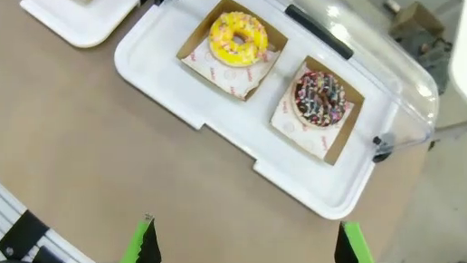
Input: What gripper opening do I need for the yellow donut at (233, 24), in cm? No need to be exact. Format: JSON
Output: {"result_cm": 9}
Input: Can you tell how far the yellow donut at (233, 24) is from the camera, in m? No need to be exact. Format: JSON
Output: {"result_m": 0.50}
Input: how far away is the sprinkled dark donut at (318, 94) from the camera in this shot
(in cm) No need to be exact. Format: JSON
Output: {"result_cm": 52}
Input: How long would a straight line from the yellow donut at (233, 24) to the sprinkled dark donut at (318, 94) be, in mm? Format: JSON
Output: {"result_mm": 176}
